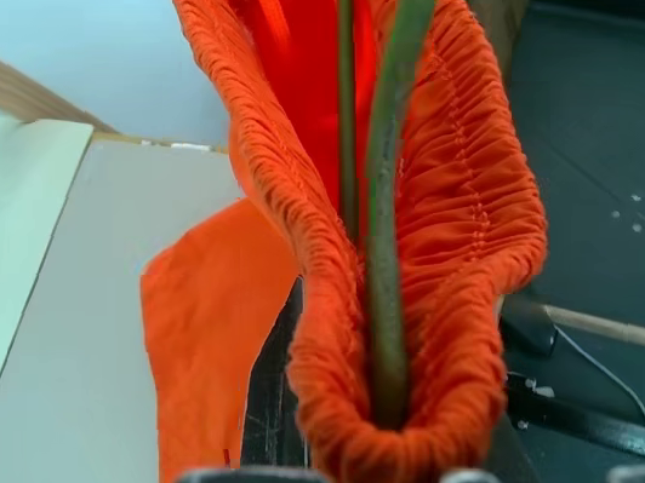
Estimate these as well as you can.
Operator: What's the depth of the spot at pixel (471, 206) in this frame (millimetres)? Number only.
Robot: 87
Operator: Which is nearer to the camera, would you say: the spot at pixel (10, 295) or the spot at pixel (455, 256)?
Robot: spot at pixel (455, 256)
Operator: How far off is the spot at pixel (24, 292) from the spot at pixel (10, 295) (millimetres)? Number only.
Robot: 23
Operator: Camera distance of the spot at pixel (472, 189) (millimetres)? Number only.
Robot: 88
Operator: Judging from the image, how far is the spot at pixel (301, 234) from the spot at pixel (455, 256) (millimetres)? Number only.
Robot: 26
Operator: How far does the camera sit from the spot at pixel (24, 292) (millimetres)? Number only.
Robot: 476
